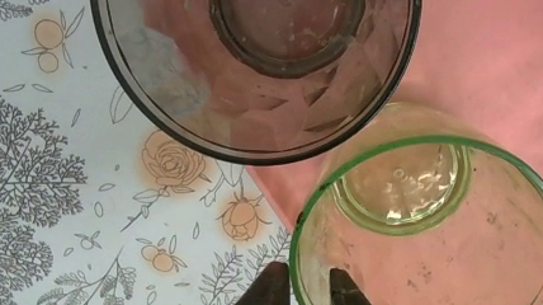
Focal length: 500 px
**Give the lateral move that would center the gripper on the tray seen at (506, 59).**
7.3 centimeters right, roughly.

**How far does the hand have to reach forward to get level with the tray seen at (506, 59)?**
Still 8.1 centimeters.

